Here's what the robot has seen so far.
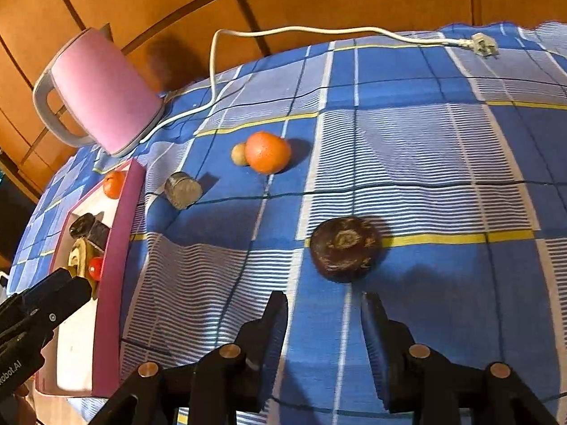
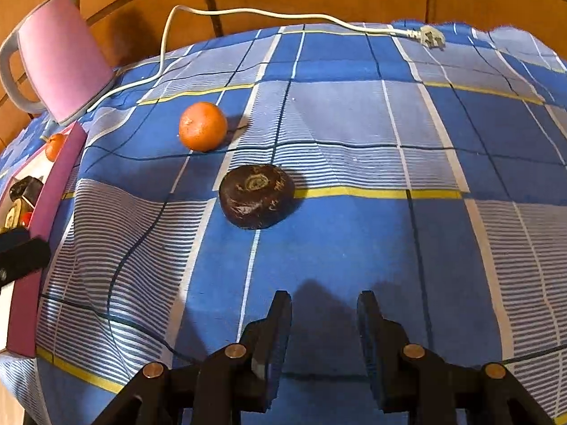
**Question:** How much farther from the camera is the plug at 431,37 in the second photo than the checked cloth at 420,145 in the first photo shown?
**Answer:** 8.0 cm

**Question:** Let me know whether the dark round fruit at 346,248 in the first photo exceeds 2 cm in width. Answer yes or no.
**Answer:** yes

